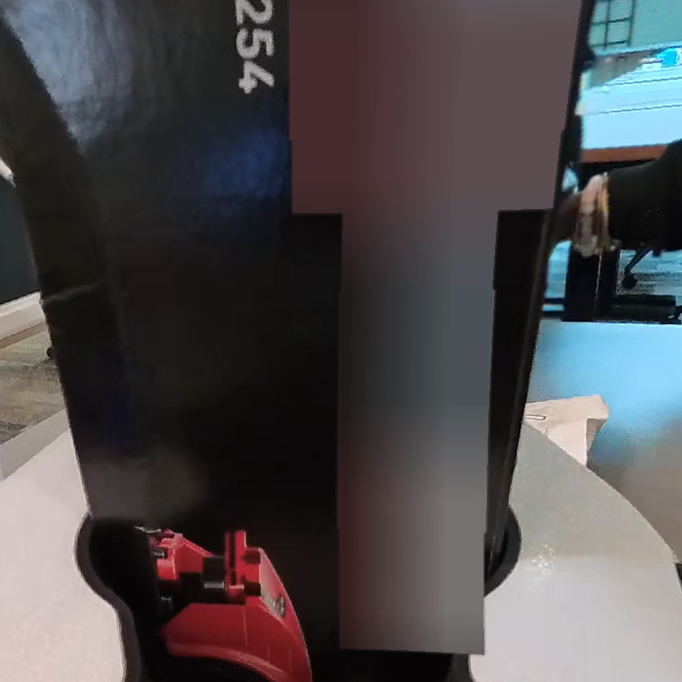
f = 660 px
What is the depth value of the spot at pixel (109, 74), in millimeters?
68 mm.

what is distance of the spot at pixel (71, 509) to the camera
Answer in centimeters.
9.4 cm.

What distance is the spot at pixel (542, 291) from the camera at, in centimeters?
7.3 cm.

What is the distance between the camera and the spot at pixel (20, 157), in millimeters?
71 mm.

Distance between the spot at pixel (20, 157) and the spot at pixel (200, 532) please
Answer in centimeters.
4.7 cm.

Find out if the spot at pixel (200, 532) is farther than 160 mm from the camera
No.

